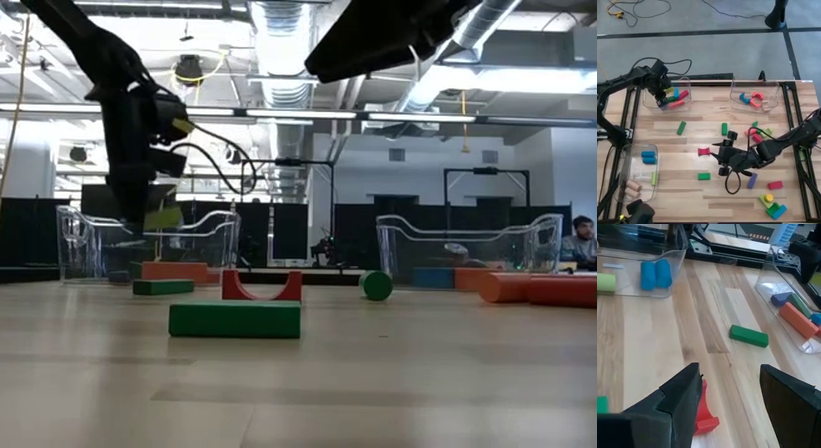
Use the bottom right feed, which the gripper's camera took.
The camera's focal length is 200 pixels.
How far am I from the red block at (704, 414), measured at the fingertips? Report lengths in inches. 7 in.
